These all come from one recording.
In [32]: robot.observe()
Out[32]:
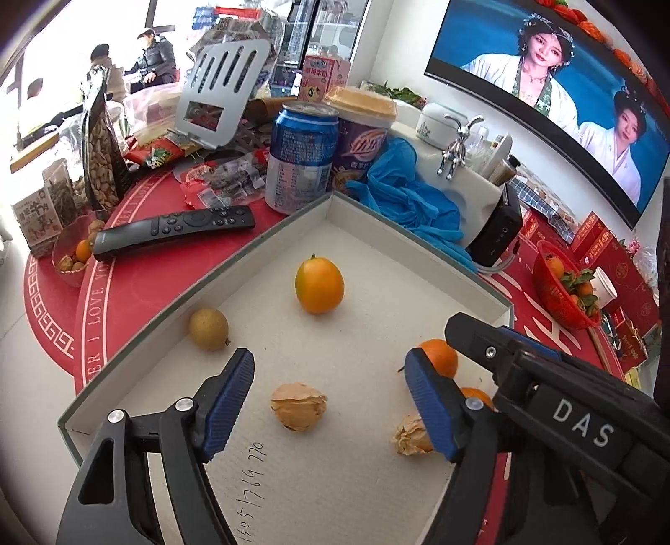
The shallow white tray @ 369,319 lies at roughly 7.6 inches from the camera.
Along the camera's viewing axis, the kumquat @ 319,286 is 6.4 inches out.
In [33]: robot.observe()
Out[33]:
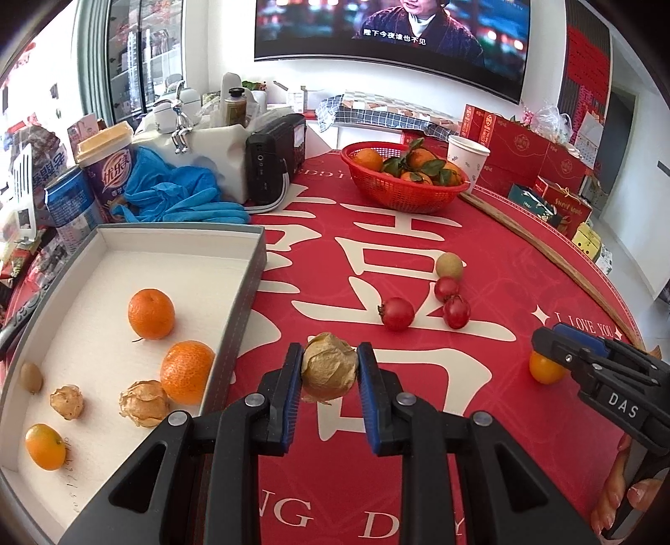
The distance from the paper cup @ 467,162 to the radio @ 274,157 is 11.1 inches.
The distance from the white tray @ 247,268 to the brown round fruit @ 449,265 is 6.3 inches.
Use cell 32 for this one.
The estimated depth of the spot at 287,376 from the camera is 5.9 inches.
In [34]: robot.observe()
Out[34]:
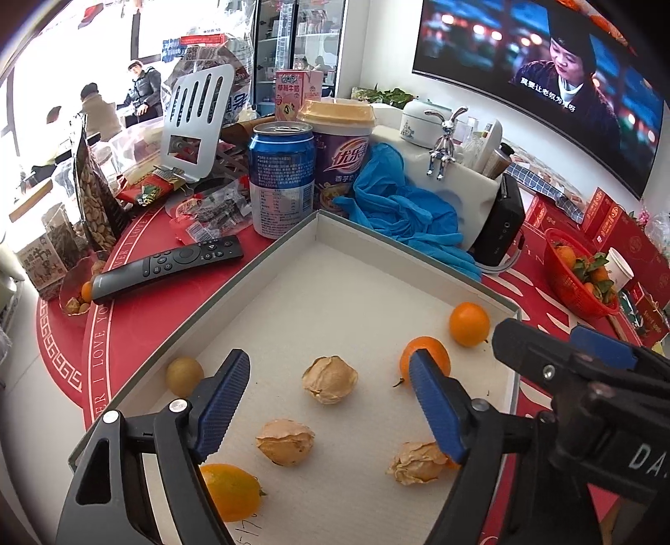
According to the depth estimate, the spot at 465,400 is 2.9 inches from the camera.
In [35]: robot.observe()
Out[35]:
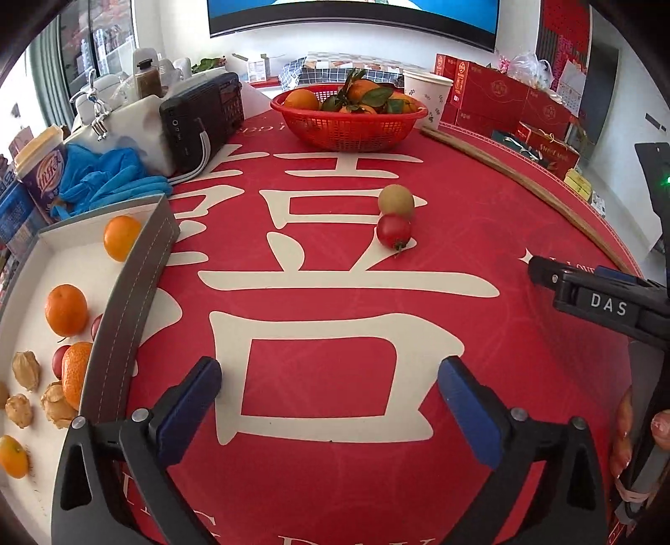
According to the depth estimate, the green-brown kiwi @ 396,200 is 6.1 inches from the camera.
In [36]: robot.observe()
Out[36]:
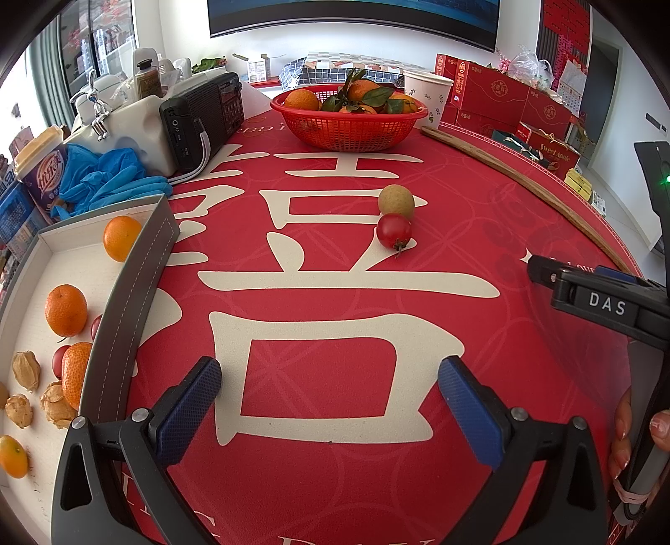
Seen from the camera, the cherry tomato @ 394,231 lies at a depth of 5.6 inches.
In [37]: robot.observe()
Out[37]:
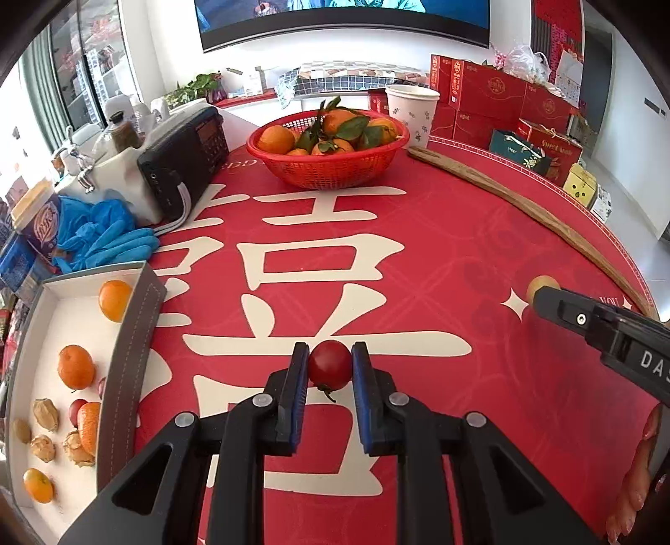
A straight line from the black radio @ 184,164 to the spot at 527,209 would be 14.5 inches long.
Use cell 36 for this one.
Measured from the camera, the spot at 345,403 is 4.1 inches away.
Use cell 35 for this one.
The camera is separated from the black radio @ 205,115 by 7.8 inches.
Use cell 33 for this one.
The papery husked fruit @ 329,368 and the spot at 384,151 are 14.1 inches apart.
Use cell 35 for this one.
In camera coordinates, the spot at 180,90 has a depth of 7.2 inches.
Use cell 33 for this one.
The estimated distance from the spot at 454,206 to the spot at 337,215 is 7.0 inches.
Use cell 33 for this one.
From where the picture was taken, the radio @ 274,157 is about 9.4 inches away.
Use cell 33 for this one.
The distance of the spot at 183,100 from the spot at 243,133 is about 3.3 inches.
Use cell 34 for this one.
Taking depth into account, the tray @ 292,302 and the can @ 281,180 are 4.1 inches apart.
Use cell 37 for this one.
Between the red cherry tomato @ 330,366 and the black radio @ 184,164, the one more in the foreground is the red cherry tomato.
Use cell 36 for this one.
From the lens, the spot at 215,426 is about 3.8 inches away.
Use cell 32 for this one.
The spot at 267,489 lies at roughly 4.1 inches from the camera.
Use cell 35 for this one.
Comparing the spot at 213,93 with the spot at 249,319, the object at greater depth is the spot at 213,93.
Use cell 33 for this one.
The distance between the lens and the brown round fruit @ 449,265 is 7.9 inches.
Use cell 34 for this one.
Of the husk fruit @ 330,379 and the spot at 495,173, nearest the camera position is the husk fruit @ 330,379.
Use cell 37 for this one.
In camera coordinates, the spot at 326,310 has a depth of 6.4 inches.
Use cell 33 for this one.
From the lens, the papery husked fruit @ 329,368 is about 3.9 inches away.
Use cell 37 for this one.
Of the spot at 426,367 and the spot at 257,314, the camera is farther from the spot at 257,314.
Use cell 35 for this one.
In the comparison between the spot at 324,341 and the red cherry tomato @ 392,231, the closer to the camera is the spot at 324,341.
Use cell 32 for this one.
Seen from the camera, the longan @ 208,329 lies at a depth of 5.3 inches.
